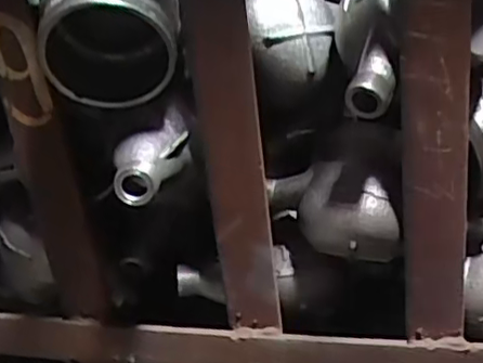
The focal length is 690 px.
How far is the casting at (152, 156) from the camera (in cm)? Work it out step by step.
Edge pixels: (114, 192), (185, 122)
Actual size: about 6.3 cm
Size in pixels = sqrt((185 - 114)^2 + (192 - 122)^2) = 100 px
Depth = focal length * actual size / size in pixels = 690 * 6.3 / 100 = 43.5 cm
